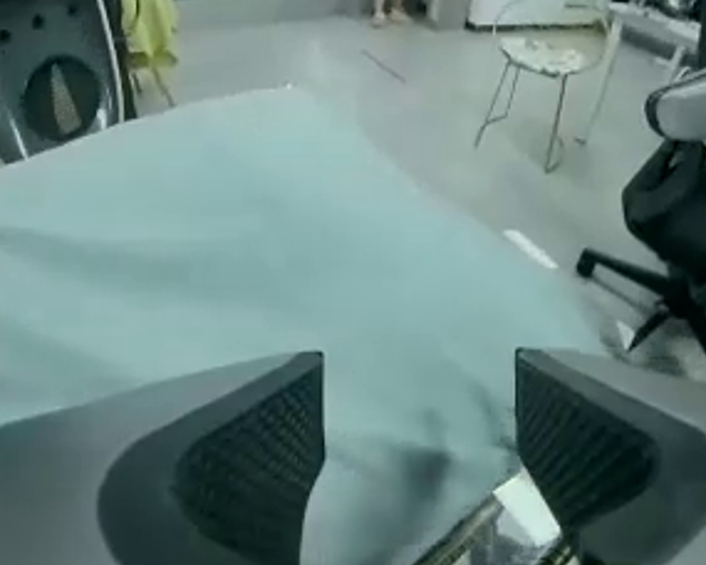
1. Which is nearer to us in this shot, the spot at 375,21 or the spot at 694,241?
spot at 694,241
2. How far back is the spot at 231,92 relative to the spot at 137,23, as seen by the camera? Measure in meters. Digits only.
0.68
3. What distance is the spot at 538,164 from the camera at? Measure in meters. Digits only.
1.52
4. I'd like the distance from the camera to the spot at 194,87. Measure in meters. Digits only.
2.03
5. Distance of the spot at 464,21 from the lens? Measure in meters. Digits only.
2.88
6. Taking depth into account, what's the distance between the spot at 194,87 and the spot at 694,241? Measure in meters. Digits only.
2.50
